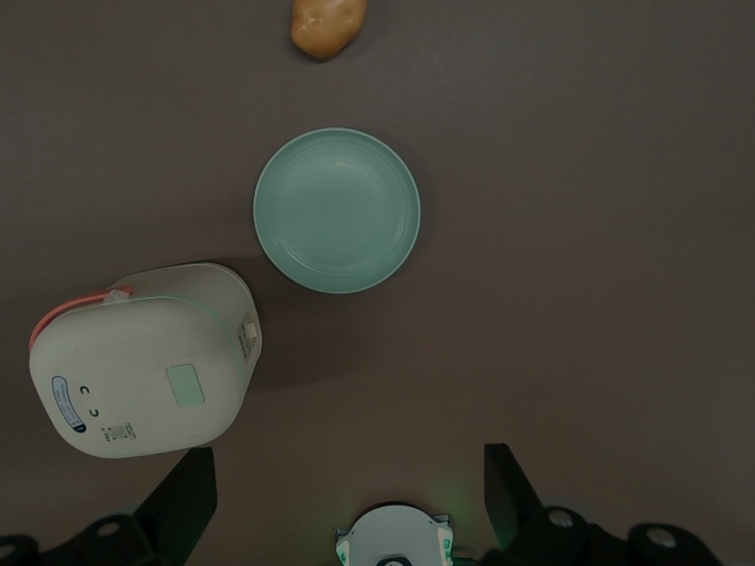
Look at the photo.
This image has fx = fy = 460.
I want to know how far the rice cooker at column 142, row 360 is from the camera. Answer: 16.5 inches
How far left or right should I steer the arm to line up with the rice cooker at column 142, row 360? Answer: left 8.5 inches
